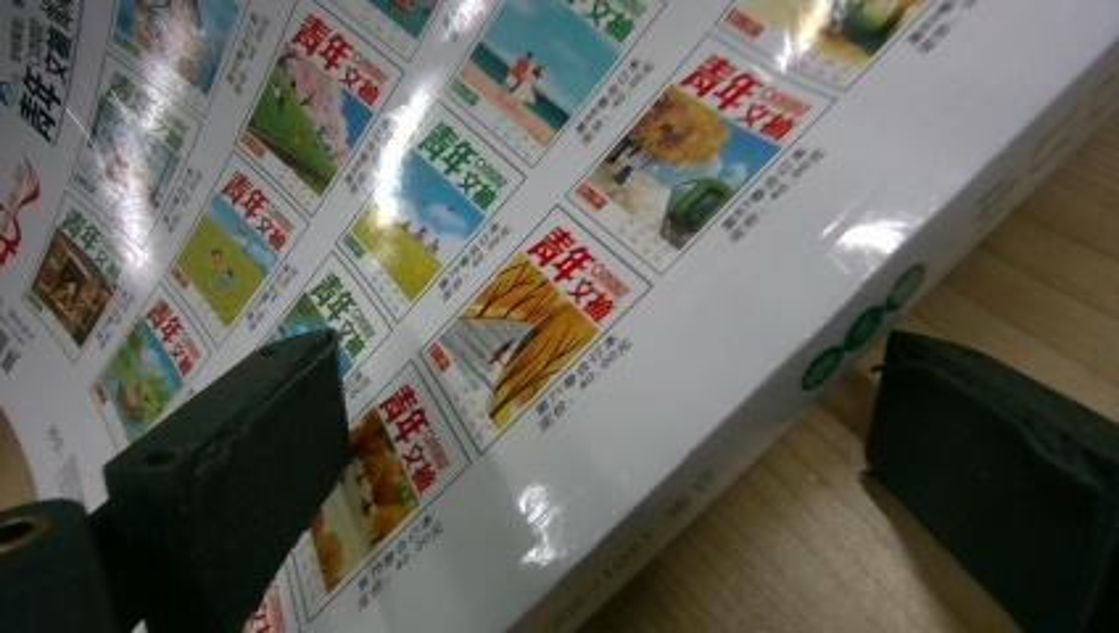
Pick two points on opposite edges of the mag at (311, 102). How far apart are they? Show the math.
True size ≈ 3.8 cm
Opposite edges: (267, 172), (354, 37)
Size in the image = sqrt((354 - 267)^2 + (172 - 37)^2) = 161 px
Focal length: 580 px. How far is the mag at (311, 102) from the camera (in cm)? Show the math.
Distance = focal length * true size / size in the image = 580 * 3.8 / 161 = 13.7 cm
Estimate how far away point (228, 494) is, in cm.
6.1
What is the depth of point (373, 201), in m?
0.12
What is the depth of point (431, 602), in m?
0.08
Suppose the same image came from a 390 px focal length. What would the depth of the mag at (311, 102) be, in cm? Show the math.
Distance = focal length * true size / size in the image = 390 * 3.8 / 161 = 9.2 cm
